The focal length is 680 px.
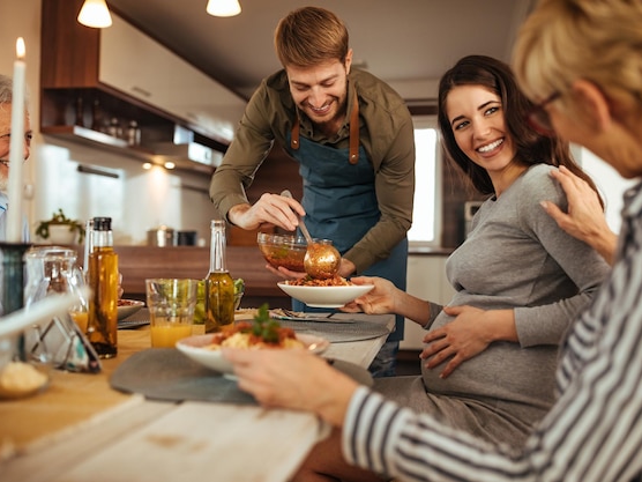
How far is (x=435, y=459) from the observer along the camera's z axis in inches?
29.5

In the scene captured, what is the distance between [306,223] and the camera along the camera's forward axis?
2.62m

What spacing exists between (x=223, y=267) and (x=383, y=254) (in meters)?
0.99

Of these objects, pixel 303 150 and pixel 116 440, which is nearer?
pixel 116 440

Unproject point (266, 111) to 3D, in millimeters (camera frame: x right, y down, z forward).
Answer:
(-195, -460, 2403)

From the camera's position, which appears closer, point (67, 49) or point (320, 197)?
point (320, 197)

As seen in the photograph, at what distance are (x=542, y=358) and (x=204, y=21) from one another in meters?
4.38

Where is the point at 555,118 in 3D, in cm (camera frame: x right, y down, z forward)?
(30, -16, 86)

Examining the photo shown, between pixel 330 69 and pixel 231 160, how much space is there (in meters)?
0.58

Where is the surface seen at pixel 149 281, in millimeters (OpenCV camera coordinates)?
(-313, 74, 1232)

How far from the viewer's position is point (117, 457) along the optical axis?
66 cm

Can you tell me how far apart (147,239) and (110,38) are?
1.82 m

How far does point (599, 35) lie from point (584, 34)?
0.02m

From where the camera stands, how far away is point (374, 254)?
2.27 metres

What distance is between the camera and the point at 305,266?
68.0 inches

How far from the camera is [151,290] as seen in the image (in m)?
1.23

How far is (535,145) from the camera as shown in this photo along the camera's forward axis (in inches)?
62.5

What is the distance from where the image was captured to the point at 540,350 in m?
1.39

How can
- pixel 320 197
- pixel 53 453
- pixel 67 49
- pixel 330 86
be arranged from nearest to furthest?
pixel 53 453
pixel 330 86
pixel 320 197
pixel 67 49

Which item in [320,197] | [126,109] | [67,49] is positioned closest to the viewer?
[320,197]

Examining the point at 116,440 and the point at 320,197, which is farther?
the point at 320,197

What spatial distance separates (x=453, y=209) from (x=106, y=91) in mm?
3895

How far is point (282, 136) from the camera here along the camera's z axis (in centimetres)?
245
